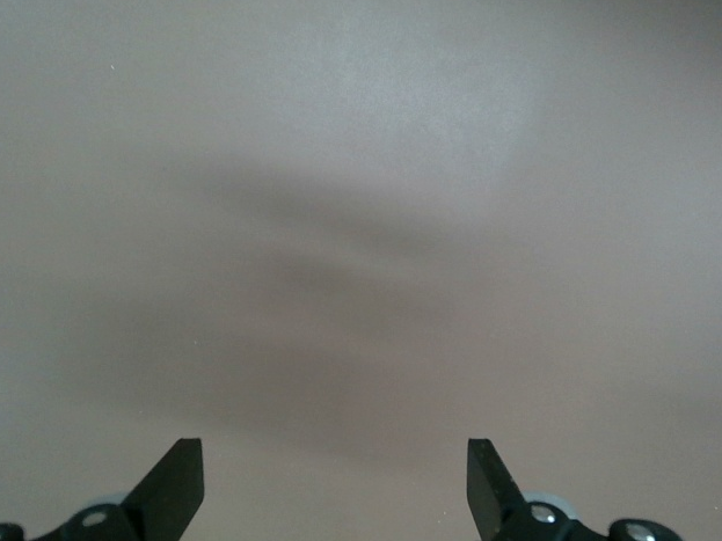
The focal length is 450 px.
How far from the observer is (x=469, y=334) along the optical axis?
0.491 m

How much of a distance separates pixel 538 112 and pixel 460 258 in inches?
6.23

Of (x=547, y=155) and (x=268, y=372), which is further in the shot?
(x=268, y=372)

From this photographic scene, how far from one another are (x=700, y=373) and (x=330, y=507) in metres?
0.465

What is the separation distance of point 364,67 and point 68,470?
22.93 inches

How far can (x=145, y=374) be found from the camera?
0.509m

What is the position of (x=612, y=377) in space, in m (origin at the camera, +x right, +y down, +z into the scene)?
(0.286, 0.121, 0.503)

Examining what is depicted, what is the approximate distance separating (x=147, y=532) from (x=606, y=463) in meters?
0.575

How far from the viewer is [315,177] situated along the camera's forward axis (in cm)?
44.7

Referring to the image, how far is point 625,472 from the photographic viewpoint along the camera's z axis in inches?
21.22

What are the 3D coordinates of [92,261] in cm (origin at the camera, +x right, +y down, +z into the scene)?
(-28.4, -1.0, 47.3)

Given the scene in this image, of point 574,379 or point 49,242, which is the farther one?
point 574,379

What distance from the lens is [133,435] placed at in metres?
0.532

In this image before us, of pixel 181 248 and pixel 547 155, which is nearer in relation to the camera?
pixel 547 155

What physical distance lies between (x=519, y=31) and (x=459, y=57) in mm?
58

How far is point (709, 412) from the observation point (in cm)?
51.5

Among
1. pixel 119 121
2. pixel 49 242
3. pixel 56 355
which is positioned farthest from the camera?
pixel 56 355

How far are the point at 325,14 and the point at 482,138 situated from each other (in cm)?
18.5

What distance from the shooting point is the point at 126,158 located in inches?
17.46

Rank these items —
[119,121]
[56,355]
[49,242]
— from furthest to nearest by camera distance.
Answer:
[56,355] > [49,242] > [119,121]

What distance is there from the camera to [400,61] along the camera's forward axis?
41.7 centimetres

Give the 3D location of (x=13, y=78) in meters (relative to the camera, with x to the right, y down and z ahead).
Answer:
(-0.327, -0.181, 0.425)

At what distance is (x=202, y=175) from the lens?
448 millimetres
